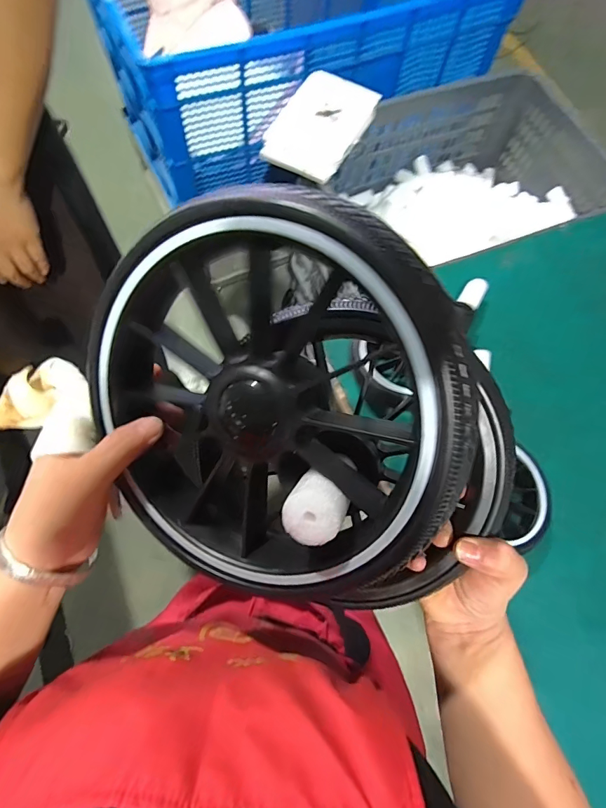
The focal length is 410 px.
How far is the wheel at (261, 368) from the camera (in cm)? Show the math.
Edge pixels: (282, 185), (282, 594)
Physical span ≈ 23.9 cm
Apparent span = 594 − 185 = 409 px
Distance from the camera = focal length × physical span / apparent span = 410 × 23.9 / 409 = 24.0 cm
